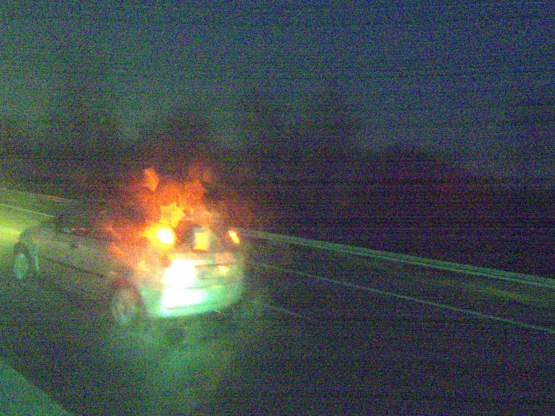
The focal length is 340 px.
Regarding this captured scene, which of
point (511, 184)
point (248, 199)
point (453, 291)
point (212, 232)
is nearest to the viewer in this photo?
point (212, 232)

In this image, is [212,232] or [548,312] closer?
[212,232]

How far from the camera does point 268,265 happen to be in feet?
11.2

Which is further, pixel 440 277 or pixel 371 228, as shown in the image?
pixel 371 228

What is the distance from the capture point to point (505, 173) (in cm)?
1896

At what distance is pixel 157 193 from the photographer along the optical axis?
30190 mm

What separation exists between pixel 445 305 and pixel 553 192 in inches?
590

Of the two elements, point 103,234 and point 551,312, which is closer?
point 103,234

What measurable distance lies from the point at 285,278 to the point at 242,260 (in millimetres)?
5466

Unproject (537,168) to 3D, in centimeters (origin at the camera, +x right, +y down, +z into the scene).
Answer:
(1292, -188, 1678)

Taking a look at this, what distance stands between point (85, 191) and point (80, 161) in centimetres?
273

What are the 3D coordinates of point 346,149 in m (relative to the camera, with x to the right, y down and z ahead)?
(3.98, -3.25, 19.82)

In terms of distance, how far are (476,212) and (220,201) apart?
15.8 m

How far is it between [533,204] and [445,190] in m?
3.67

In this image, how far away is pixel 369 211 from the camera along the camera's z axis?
17754 millimetres

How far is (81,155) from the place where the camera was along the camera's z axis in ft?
108

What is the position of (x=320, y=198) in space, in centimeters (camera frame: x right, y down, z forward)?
(271, -59, 2167)

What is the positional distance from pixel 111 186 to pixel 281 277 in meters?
28.1

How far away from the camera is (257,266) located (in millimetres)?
3407

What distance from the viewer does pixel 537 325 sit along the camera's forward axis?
23.0 ft

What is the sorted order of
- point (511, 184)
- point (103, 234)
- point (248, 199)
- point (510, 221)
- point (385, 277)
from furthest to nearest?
point (248, 199) → point (511, 184) → point (510, 221) → point (385, 277) → point (103, 234)

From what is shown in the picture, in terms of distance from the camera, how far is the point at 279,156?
20445mm

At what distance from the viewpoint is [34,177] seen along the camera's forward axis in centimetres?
3681
